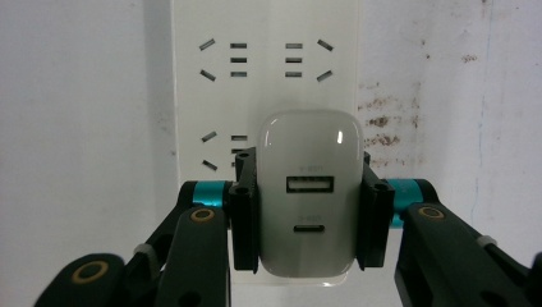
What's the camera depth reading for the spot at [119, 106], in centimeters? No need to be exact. 16 cm
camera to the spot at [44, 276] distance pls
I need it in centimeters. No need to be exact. 17 cm
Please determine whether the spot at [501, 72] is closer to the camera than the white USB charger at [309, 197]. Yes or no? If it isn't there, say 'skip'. No
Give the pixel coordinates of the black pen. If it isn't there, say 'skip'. skip
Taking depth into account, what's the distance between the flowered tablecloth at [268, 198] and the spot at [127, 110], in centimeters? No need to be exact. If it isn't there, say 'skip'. skip
